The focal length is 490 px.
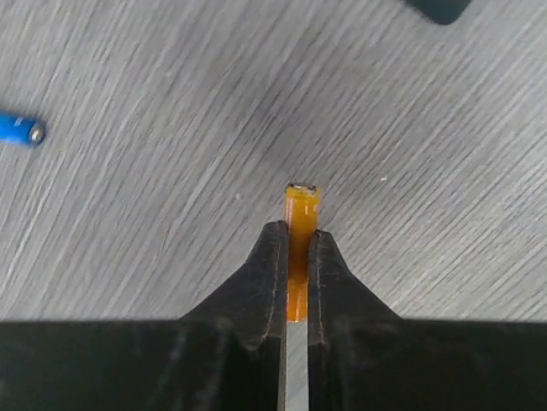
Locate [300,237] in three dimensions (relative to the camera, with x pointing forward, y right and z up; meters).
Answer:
(0.145, 0.008, -0.009)

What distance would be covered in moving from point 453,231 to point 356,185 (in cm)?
3.6

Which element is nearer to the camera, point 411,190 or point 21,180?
point 411,190

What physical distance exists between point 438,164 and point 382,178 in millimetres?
19

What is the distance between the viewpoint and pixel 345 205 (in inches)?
6.57

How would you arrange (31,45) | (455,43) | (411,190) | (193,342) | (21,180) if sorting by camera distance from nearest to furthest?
1. (193,342)
2. (455,43)
3. (411,190)
4. (31,45)
5. (21,180)

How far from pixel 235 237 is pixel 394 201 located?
2.41 inches

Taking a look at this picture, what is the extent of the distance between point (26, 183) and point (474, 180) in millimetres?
173

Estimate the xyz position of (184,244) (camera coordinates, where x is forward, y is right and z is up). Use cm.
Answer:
(19.3, -3.4, -1.5)

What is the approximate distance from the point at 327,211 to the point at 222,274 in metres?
0.051

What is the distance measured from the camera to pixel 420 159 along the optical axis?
0.153 meters

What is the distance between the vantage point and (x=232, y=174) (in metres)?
0.175

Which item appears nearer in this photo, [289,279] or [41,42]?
[289,279]

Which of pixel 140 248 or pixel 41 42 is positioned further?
pixel 140 248

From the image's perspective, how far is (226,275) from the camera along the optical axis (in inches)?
7.57

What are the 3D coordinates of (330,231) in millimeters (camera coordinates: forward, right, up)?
(172, 20, -9)

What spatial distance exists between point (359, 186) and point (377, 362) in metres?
0.125

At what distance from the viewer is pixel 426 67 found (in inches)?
5.59

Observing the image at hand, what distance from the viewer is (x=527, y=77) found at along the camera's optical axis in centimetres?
13.5

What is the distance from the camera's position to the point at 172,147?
17.8 centimetres

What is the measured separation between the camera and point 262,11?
5.91 inches

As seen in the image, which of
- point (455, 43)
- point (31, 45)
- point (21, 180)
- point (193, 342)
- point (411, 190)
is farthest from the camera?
point (21, 180)

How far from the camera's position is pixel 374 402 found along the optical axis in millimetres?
43
